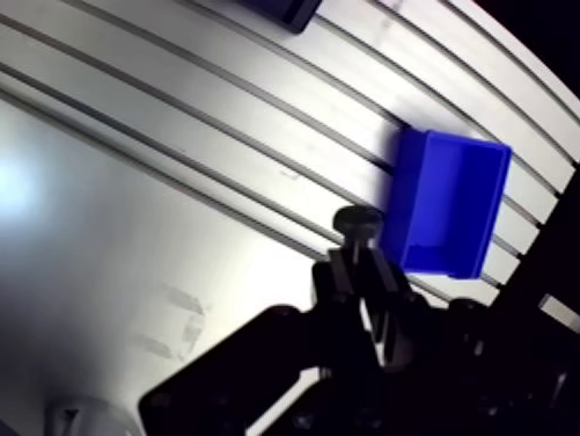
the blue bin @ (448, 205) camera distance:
50.9 cm
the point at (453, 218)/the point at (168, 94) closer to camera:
the point at (168, 94)
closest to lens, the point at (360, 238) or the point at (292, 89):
the point at (360, 238)
